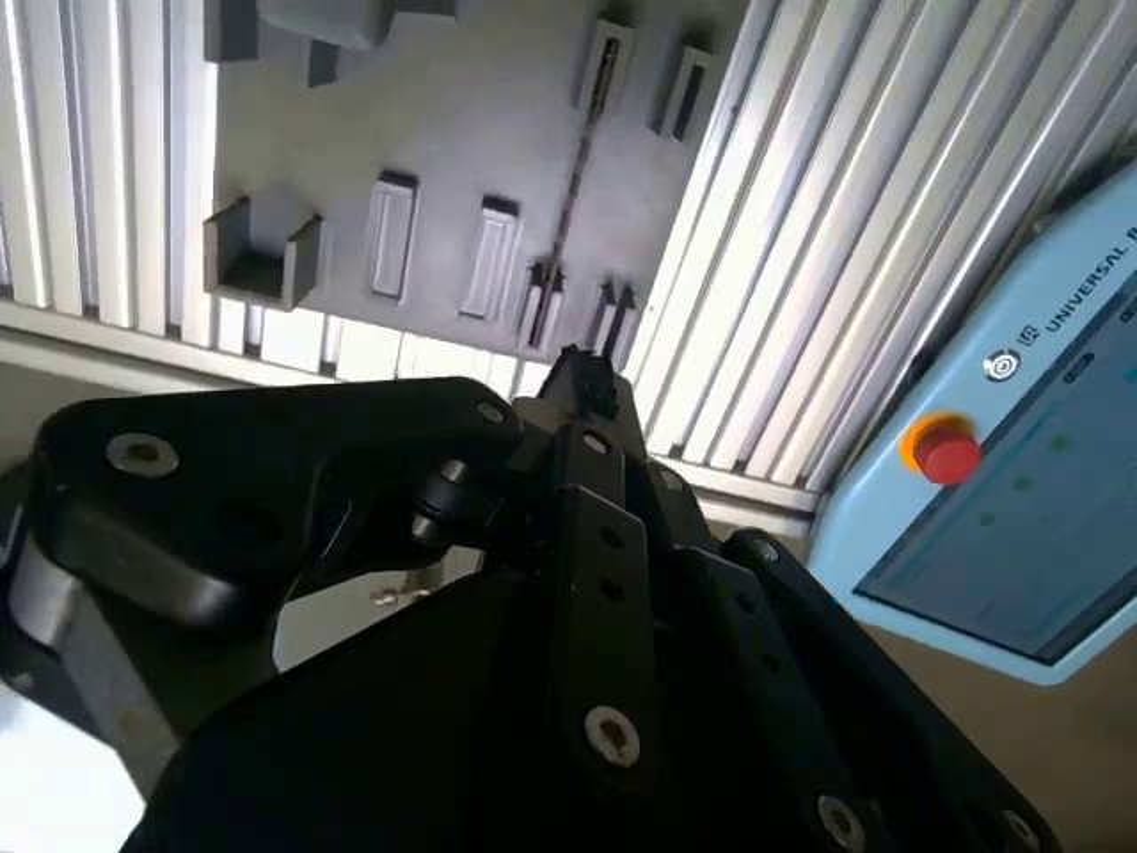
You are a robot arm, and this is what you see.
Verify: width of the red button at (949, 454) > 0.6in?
Yes

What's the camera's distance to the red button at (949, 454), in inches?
Roughly 13.7in from the viewpoint.

